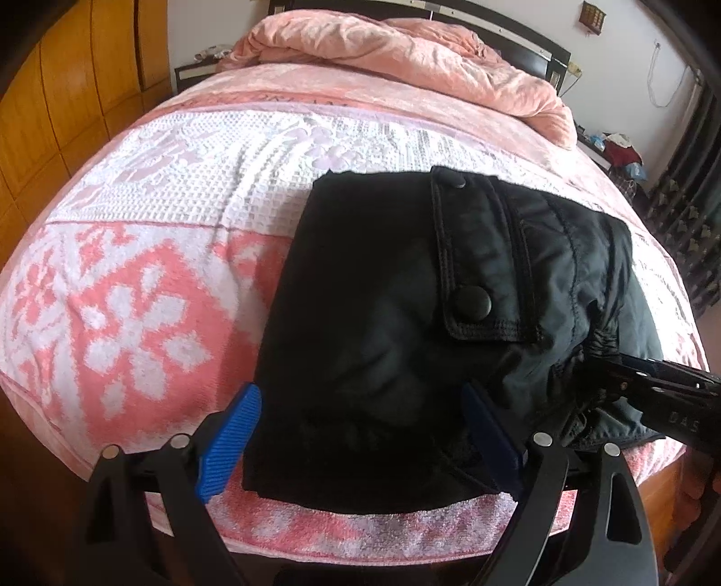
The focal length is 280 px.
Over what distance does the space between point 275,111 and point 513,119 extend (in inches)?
31.63

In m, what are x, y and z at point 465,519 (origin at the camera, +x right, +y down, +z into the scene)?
(0.067, 0.135, 0.130)

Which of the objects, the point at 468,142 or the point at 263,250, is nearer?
the point at 263,250

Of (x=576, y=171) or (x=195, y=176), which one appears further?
(x=576, y=171)

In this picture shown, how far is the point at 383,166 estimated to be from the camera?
1.027ft

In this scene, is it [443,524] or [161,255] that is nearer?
[443,524]

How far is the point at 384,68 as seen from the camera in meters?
0.647

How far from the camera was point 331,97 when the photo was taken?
1.534 ft

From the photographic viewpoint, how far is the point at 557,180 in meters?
0.430

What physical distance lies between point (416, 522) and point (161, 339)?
209mm

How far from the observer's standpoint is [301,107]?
0.399m

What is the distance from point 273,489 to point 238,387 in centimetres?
7.2

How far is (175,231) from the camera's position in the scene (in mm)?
217

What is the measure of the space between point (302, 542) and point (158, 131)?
615mm

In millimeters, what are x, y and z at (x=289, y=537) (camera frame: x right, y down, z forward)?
(-40, 133, 117)

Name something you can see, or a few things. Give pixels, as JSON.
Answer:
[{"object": "dark headboard", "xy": [495, 26]}, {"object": "crumpled pink quilt", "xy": [406, 58]}, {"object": "snap button", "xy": [472, 303]}, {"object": "wooden wardrobe", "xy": [67, 90]}]

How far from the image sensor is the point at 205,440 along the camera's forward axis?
0.068 metres

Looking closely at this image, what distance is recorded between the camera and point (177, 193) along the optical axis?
24.5 cm
